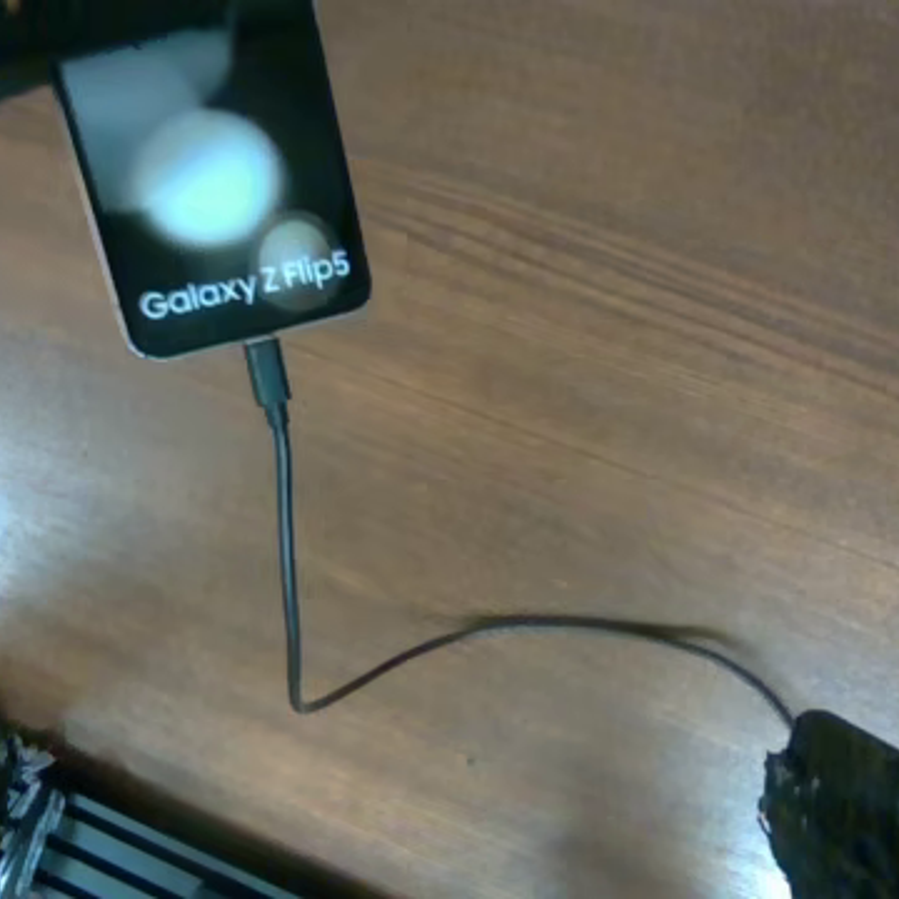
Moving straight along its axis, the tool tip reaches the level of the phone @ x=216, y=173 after 14.9 cm.
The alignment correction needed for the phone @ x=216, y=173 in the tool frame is 4.9 cm to the left and 4.8 cm up.
